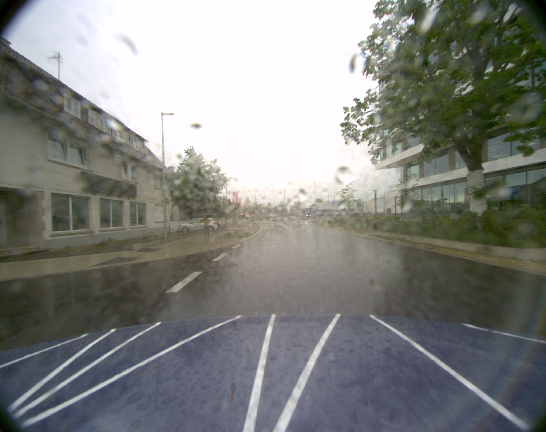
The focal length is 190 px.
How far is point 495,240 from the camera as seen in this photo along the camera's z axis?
6.95 m

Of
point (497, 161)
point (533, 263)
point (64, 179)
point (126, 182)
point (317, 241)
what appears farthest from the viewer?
point (317, 241)

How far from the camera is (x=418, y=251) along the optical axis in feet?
26.7

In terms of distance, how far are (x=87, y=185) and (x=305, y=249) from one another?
1270 centimetres

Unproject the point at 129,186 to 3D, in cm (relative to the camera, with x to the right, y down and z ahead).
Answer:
(-1086, -241, 1444)

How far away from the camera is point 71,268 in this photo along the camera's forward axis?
6808mm

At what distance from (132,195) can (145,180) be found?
2491 millimetres

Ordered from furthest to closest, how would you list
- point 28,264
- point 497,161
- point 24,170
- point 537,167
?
1. point 497,161
2. point 537,167
3. point 24,170
4. point 28,264

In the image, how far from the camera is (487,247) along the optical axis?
268 inches

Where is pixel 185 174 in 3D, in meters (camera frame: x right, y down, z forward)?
(-12.00, -5.90, 25.94)

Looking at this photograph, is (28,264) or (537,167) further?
(537,167)

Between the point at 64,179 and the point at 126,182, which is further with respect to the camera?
the point at 126,182

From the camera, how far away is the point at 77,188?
1050 cm

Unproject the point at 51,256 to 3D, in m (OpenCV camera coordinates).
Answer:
(-10.06, 1.72, 8.66)

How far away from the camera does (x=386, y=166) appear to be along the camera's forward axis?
33.3 m

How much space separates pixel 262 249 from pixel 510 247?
30.3 ft

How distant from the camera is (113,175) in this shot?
13.0 metres

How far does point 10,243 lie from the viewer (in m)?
8.46

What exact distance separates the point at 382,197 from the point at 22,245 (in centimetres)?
8789

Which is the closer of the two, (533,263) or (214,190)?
(533,263)

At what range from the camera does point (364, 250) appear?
8843mm

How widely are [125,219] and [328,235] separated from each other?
15561 mm

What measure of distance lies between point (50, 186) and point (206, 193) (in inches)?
706
